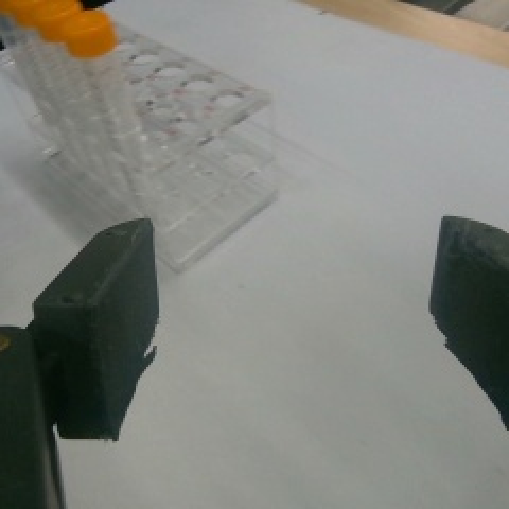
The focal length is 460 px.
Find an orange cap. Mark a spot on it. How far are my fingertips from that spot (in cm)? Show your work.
Where the fingertips would meet: at (298, 289), depth ≈ 11.2 cm
Orange cap: at (90, 34), depth ≈ 19.1 cm
Ahead = object depth − fingertip depth = 19.1 − 11.2 = 7.9 cm
Right of the fingertips ≈ -8.0 cm
Down from the fingertips ≈ -10.0 cm
Total distance = √(ahead² + right² + down²) = √(7.9² + (-8.0)² + (-10.0)²) = 15.0 cm
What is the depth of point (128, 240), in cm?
9.2
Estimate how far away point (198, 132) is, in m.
0.216
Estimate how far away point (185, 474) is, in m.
0.186
